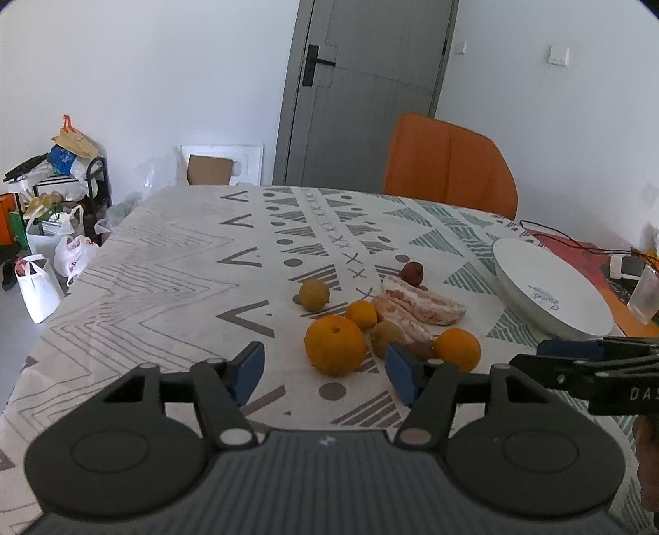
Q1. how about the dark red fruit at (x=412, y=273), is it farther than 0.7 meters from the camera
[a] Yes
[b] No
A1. b

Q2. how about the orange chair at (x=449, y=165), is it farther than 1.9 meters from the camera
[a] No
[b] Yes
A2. a

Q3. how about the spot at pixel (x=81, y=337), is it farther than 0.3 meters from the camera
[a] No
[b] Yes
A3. a

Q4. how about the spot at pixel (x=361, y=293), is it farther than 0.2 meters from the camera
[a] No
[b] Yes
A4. b

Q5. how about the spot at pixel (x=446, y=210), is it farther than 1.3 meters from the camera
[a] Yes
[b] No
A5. b

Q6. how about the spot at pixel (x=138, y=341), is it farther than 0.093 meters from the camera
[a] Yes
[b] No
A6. a

